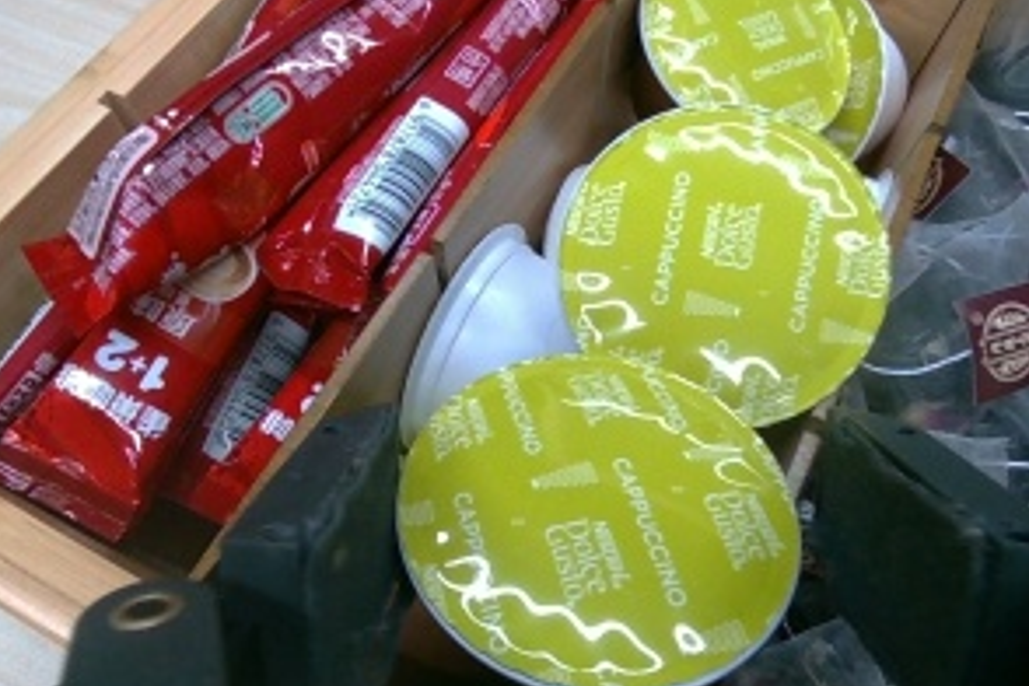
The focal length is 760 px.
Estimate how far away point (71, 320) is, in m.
0.12
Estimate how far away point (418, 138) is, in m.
0.14
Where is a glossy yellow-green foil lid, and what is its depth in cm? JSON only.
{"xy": [600, 526], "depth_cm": 8.1}
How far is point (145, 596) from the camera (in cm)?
6.5
